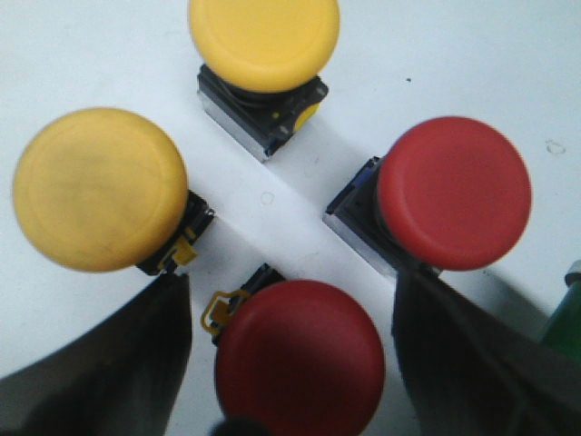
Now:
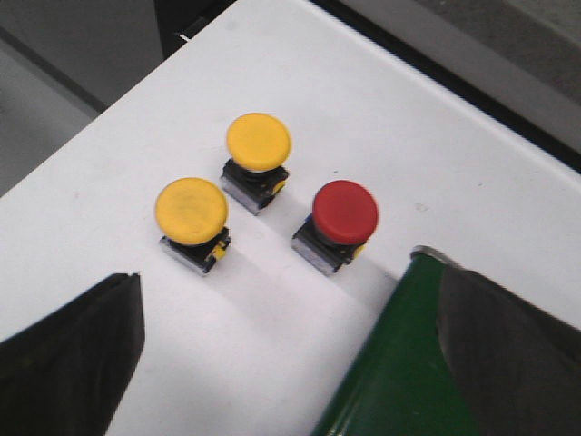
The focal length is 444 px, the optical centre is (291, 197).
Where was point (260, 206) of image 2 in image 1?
[268, 151]
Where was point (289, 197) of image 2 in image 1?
[322, 127]
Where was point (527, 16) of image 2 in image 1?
out of view
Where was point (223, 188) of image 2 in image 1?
[205, 110]
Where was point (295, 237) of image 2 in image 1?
[332, 212]
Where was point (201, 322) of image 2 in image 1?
hidden
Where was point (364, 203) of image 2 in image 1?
[501, 176]
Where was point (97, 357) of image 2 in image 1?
on the gripper
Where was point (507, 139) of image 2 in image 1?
out of view
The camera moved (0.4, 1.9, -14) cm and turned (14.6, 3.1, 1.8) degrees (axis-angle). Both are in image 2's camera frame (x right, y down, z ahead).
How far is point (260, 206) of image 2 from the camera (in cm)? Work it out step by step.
Same point in image 1: (268, 151)
Lens distortion: small
With the camera's turn undone = (268, 151) rotated by (-14.6, -3.1, -1.8) degrees = (244, 266)
Disparity in y = 266 - 206 = 60 px
Pixels from centre = 266 - 197 = 69 px
Depth = (focal length * move down - pixels from centre * move ahead) / disparity = (444 * 1.9 - 69 * (-14)) / 60 = (843.6 - (-966)) / 60 = 1809.6 / 60 = 30.2 cm
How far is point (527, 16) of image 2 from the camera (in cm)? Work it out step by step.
Same point in image 1: out of view, so can't triangulate
Estimated depth: about 30.4 cm
